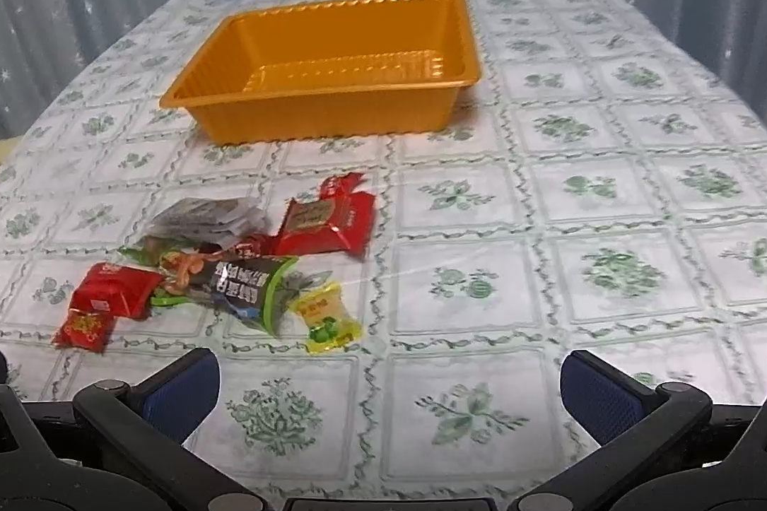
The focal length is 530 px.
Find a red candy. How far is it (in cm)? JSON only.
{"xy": [338, 221], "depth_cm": 33.1}
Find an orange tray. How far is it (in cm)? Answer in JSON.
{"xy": [384, 62], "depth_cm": 56.1}
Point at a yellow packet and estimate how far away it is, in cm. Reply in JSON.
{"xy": [329, 324], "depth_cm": 29.0}
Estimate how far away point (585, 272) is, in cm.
30.9
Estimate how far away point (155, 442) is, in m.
0.07
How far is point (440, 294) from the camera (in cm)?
31.1
